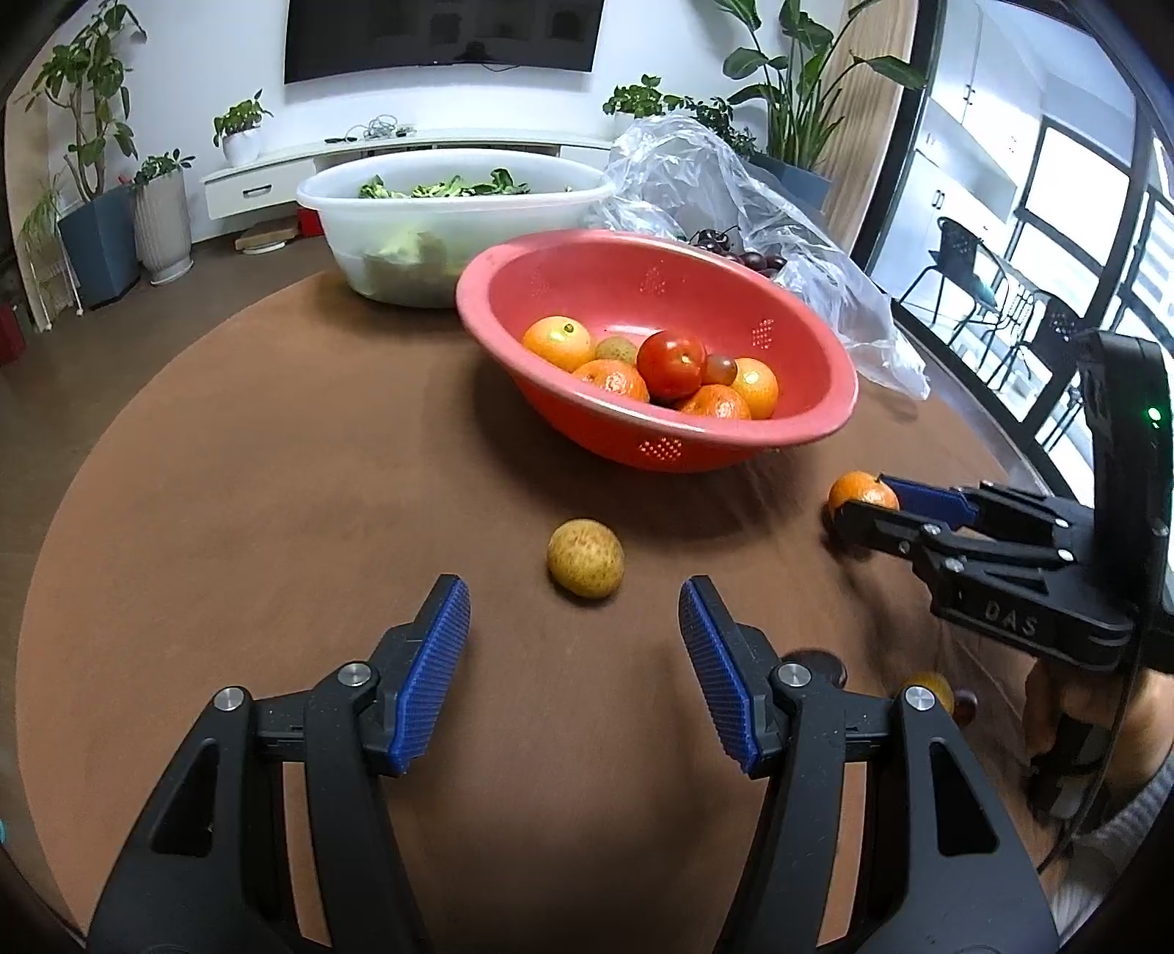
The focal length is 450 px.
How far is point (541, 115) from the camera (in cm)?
158.3
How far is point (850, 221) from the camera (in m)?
1.842
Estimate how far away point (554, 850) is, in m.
0.095
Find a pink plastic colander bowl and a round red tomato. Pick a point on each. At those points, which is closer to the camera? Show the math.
Pink plastic colander bowl: at (633, 286), depth ≈ 27.3 cm
Round red tomato: at (670, 362), depth ≈ 18.6 cm
Depths: 18.6 < 27.3
Answer: round red tomato
